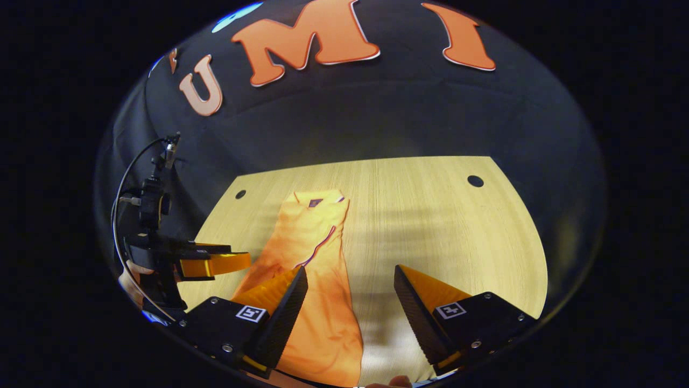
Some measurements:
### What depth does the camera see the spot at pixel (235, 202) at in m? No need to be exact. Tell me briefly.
0.58 m from the camera.

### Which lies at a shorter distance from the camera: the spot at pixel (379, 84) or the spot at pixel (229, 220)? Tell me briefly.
I'd say the spot at pixel (379, 84).

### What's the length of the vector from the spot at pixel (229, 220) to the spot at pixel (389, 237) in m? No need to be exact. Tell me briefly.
The distance is about 0.53 m.

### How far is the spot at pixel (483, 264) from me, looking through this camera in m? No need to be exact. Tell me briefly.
Around 0.24 m.

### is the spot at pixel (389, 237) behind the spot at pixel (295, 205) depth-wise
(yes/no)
no

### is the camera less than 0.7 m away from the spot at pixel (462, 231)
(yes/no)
yes

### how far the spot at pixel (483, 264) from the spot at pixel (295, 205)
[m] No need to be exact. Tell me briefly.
About 0.50 m, straight-line.

